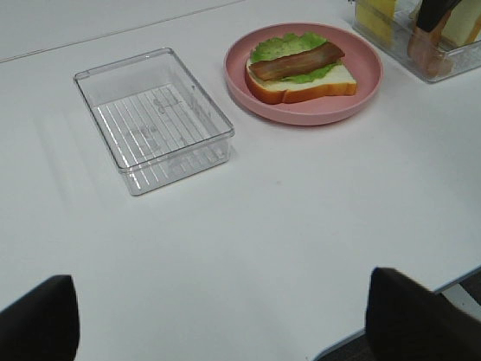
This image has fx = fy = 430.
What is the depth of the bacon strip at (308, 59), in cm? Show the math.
Actual span ≈ 12.6 cm
Opposite edges: (255, 75), (341, 50)
Span in pixels = √((341 − 255)² + (75 − 50)²) = 90 px
Depth = focal length × actual span / span in pixels = 430 × 12.6 / 90 = 60.2 cm
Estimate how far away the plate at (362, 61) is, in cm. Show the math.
Actual span ≈ 20.6 cm
Opposite edges: (225, 74), (382, 74)
Span in pixels = 382 − 225 = 157 px
Depth = focal length × actual span / span in pixels = 430 × 20.6 / 157 = 56.4 cm
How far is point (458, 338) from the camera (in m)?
0.081
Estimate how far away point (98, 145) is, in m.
0.520
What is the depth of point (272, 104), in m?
0.560
